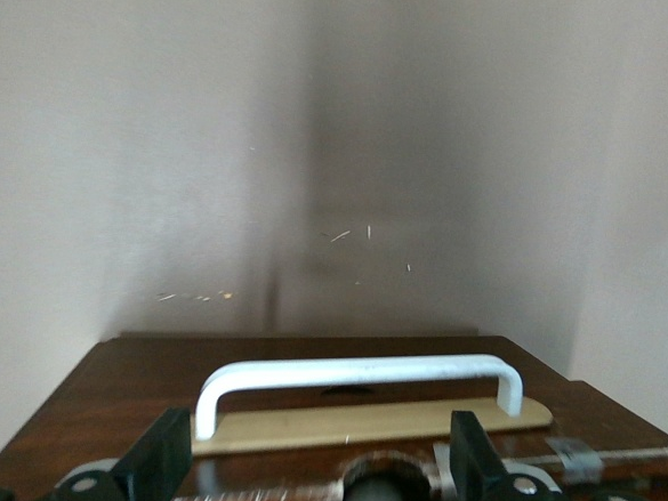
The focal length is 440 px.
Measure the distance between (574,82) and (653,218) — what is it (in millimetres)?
156

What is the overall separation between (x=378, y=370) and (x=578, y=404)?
5.47 inches

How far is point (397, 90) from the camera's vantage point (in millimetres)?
344

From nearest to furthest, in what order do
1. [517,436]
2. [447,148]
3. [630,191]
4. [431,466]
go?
[431,466]
[517,436]
[447,148]
[630,191]

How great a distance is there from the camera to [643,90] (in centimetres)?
38.2

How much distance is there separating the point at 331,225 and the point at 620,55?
0.29m

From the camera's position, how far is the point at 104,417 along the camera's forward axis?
22.8 centimetres

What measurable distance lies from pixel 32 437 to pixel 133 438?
45 millimetres

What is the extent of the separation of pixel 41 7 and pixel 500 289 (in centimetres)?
40.3

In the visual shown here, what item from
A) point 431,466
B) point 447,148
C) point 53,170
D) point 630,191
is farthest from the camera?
point 630,191

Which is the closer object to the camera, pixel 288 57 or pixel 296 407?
pixel 296 407

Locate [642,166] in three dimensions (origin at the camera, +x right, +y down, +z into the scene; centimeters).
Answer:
(28.5, -7.8, 39.7)

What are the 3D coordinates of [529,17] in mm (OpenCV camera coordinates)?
(158, -189, 351)

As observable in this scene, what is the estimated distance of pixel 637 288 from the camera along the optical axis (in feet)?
1.39

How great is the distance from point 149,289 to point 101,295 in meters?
0.03

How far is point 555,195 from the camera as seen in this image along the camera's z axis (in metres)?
0.39

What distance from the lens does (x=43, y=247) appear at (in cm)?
31.9

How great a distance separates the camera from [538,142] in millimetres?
374

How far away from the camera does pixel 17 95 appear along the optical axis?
0.30 meters

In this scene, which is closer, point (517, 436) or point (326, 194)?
point (517, 436)

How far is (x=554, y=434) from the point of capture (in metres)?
0.23

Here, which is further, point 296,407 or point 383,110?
point 383,110

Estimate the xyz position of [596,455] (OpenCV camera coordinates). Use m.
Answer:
(0.129, 0.101, 0.210)
